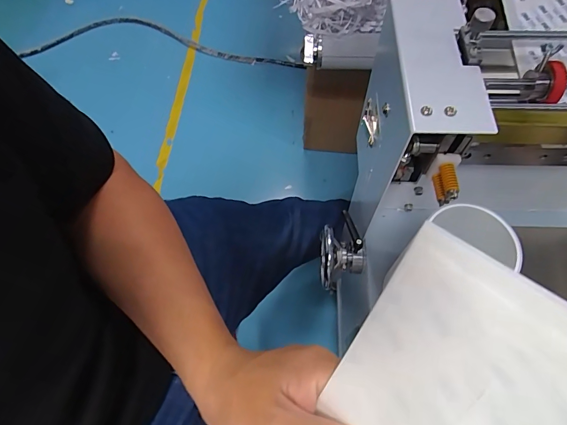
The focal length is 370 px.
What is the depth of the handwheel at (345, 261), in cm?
56.9
